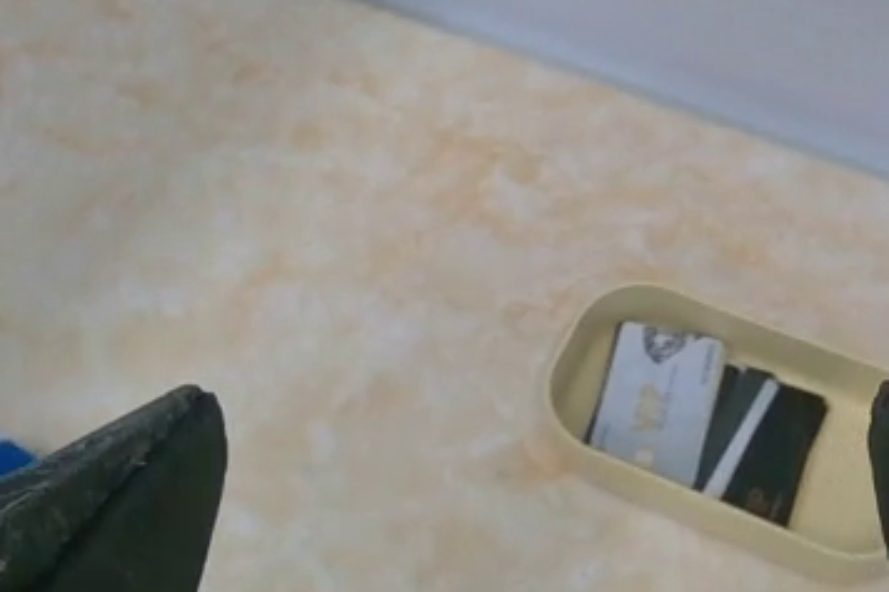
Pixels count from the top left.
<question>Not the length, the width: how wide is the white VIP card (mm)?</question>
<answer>54 millimetres</answer>
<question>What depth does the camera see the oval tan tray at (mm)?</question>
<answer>514 millimetres</answer>
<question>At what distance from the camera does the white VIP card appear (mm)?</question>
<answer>564 millimetres</answer>
